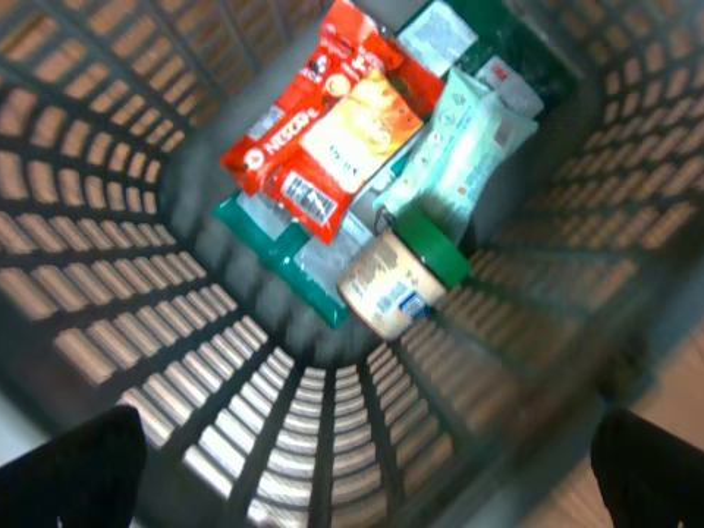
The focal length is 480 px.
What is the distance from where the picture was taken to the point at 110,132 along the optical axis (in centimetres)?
29.7

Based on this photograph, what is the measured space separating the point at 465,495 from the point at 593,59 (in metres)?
0.359

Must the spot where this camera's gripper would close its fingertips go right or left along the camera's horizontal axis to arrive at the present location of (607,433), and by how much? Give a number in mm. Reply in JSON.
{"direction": "right", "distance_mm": 48}

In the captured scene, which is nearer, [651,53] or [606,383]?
[606,383]

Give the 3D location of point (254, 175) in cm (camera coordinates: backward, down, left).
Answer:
(-35.5, -6.6, 7.2)

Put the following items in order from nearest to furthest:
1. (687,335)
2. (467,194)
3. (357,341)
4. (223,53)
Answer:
(687,335) < (223,53) < (467,194) < (357,341)

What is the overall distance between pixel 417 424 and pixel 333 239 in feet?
0.607

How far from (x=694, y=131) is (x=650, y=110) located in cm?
7.5

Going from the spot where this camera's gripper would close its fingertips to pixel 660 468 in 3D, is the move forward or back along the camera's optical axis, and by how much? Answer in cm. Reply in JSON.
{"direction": "back", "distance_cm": 2.1}

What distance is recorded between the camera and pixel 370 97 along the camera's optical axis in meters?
0.335

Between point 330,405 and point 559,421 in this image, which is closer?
point 559,421

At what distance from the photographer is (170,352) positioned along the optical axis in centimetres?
25.1

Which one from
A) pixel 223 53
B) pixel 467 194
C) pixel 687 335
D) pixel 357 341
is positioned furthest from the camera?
pixel 357 341

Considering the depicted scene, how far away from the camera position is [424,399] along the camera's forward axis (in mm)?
255

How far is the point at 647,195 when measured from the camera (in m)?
0.243

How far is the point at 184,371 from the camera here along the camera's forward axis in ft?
0.815

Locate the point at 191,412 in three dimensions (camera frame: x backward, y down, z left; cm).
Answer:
(-22.7, 7.1, 7.6)

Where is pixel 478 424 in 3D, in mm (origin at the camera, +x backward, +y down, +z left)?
(-201, 68, -54)

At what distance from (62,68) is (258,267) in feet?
0.651

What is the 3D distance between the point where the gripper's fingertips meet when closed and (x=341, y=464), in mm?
176

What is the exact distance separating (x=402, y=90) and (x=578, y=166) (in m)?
0.146

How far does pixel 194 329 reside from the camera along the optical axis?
0.292m

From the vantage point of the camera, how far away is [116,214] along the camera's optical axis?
12.19 inches

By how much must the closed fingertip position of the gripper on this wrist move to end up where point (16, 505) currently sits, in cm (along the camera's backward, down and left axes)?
(3.0, -0.1, 4.7)

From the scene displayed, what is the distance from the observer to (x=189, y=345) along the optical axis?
0.274 m

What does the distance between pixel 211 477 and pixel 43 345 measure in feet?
0.283

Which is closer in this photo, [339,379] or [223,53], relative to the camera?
[223,53]
